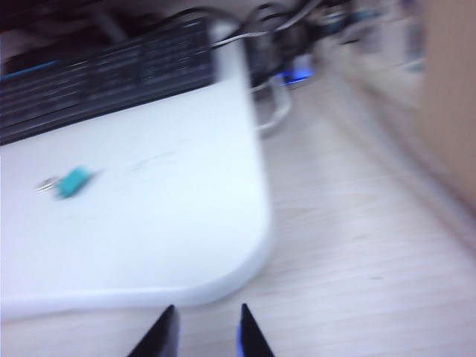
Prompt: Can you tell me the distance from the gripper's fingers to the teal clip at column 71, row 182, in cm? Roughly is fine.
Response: It's 22 cm.

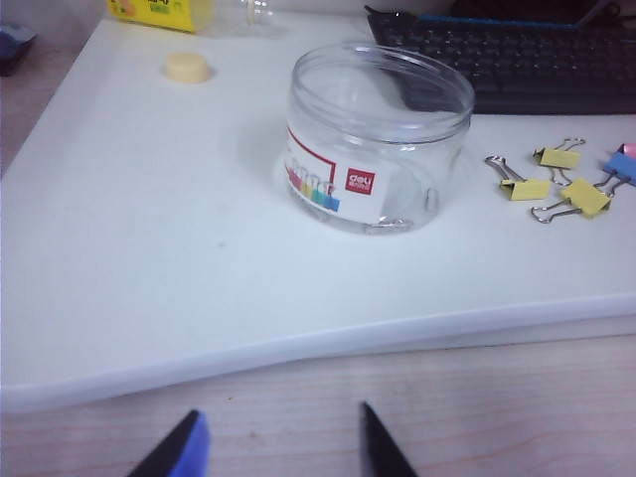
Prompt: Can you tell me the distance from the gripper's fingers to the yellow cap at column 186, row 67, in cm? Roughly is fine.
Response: It's 33 cm.

